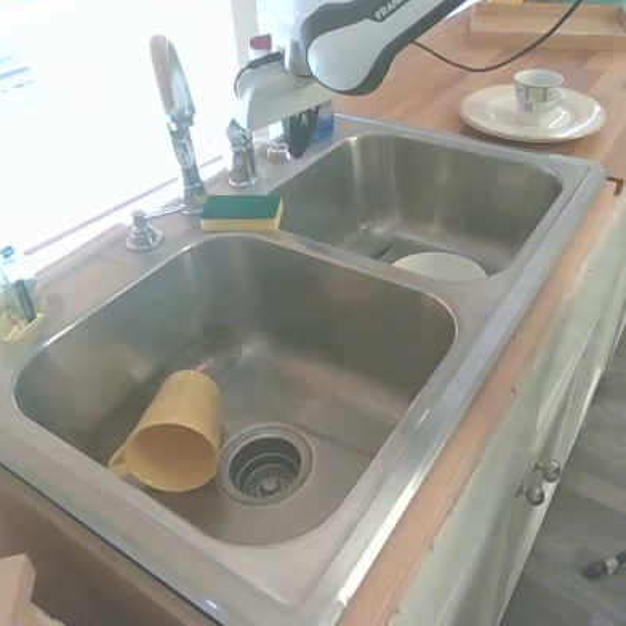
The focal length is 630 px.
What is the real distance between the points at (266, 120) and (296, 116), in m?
0.057
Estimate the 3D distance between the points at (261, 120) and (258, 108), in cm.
2.3
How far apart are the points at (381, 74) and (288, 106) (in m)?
0.207
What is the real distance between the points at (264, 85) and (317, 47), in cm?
15.3
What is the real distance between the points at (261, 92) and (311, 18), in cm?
16.0
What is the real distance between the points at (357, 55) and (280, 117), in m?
0.224
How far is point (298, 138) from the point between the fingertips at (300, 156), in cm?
5.2
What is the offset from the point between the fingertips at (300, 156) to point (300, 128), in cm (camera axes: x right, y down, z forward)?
0.5, -2.9, -6.0
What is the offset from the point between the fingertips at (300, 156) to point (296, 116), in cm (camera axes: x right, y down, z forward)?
0.3, -4.3, -8.2
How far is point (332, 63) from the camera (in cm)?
63.3
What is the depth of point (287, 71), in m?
0.776
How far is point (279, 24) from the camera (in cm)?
74.2
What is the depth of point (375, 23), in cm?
60.0
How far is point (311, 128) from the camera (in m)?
0.887
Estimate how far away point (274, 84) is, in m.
0.773
